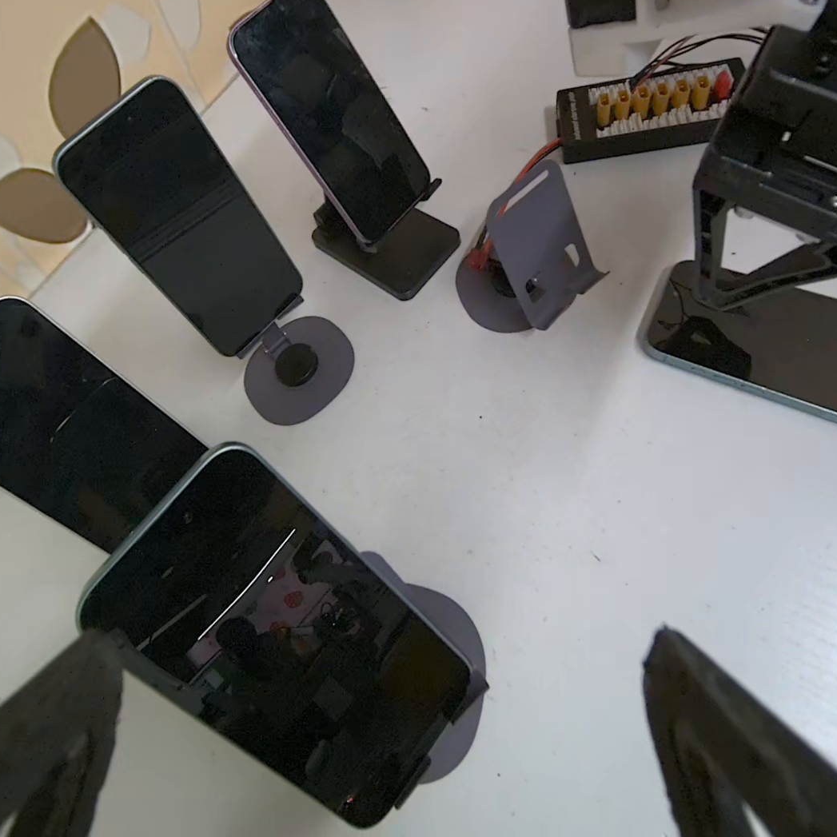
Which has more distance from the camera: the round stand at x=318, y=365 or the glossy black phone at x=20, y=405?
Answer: The round stand
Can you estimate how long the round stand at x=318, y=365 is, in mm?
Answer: 82mm
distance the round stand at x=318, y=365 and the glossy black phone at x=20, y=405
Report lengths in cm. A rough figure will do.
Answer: 19cm
